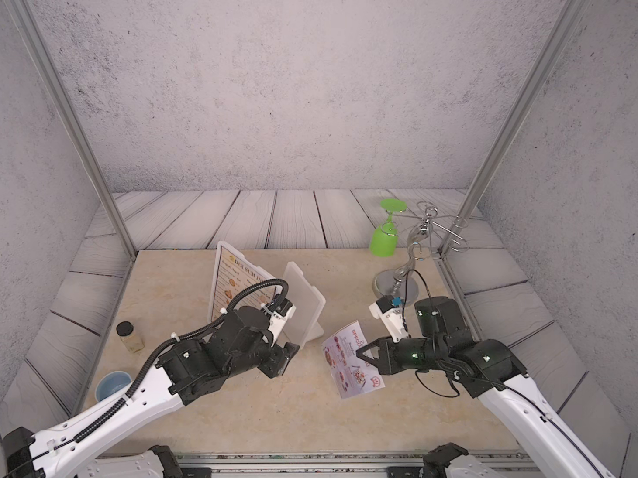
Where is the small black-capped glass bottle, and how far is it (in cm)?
(125, 329), 91.0 cm
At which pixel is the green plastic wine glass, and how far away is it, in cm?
(384, 238), 102.4 cm
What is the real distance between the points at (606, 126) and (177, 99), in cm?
96.0
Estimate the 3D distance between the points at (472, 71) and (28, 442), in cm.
114.9
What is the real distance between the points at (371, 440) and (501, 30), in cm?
101.6
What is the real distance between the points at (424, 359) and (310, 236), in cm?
71.0
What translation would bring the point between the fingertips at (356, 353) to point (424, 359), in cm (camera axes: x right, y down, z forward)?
9.0, -1.8, -11.9
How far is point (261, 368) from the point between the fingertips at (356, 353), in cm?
22.1
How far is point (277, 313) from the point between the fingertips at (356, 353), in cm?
23.2
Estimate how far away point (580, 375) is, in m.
0.72
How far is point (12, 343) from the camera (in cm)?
69.2
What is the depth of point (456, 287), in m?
1.19
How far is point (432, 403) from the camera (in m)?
0.87
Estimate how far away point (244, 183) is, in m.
1.06
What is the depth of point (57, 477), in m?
0.40
